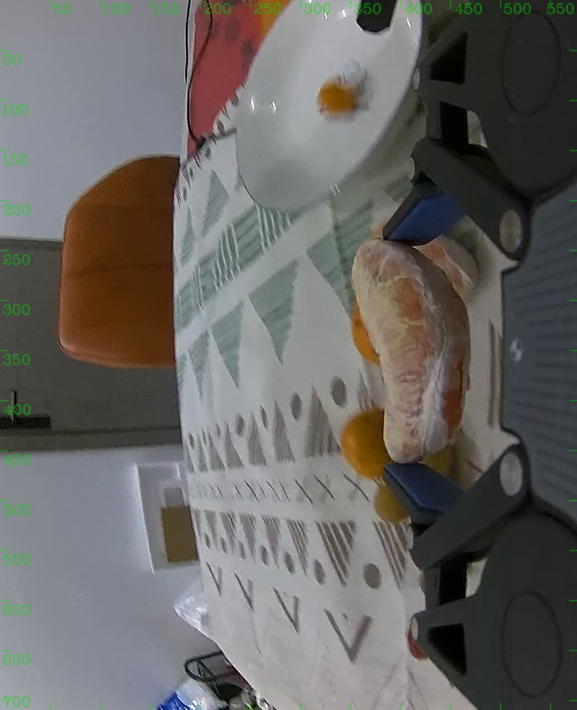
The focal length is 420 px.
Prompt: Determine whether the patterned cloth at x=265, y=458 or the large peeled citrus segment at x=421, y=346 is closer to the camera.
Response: The large peeled citrus segment

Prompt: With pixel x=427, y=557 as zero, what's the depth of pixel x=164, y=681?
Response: 1.276 meters

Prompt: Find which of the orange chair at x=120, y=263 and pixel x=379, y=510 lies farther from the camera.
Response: The orange chair at x=120, y=263

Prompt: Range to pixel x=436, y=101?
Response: 0.081 meters

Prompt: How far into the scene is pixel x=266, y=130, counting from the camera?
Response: 0.308 meters

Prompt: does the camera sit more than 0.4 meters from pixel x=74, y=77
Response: Yes

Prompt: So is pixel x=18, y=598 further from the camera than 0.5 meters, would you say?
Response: Yes

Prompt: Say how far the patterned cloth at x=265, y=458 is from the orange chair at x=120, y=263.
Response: 0.622 meters

